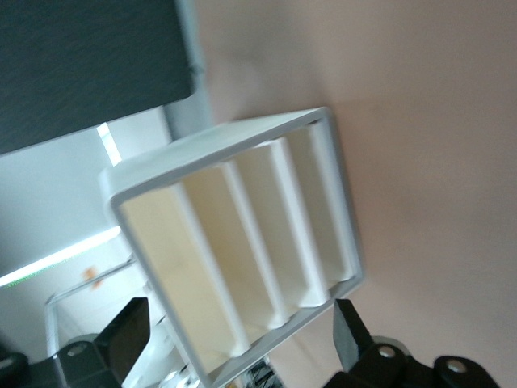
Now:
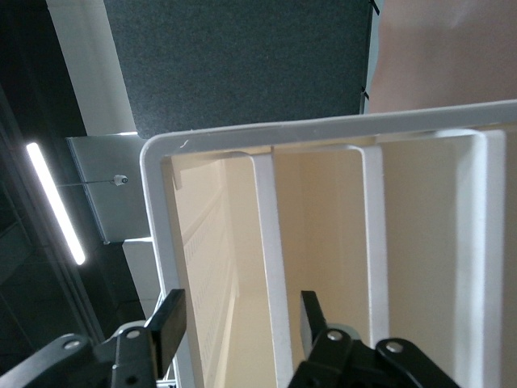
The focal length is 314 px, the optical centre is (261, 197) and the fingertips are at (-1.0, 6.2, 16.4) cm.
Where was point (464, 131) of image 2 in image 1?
[267, 142]
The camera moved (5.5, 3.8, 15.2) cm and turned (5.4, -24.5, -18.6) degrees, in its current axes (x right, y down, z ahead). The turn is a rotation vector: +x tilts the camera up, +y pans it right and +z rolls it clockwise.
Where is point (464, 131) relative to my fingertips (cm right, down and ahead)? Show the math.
Same point in image 1: (267, 142)
Lens distortion: small
Corrected for the turn = (267, 142) rotated by (-5.4, 24.5, 18.6) degrees = (423, 196)
Parallax in y = 196 - 131 = 65 px
Pixels from centre = 196 - 197 = -1 px
Depth = (focal length * move down - pixels from centre * move ahead) / parallax = (314 * 3.8 - (-1) * 15.2) / 65 = (1193.2 - (-15.2)) / 65 = 1208.4 / 65 = 18.6 cm
Right of the camera ~ 12.2 cm
Down from the camera ~ -4.0 cm
Offset = (right, down, depth) - fingertips = (12.2, -4.0, 18.6) - (-1.0, 6.2, 16.4) = (13.2, -10.2, 2.2) cm
Is that point where the fingertips would close? no
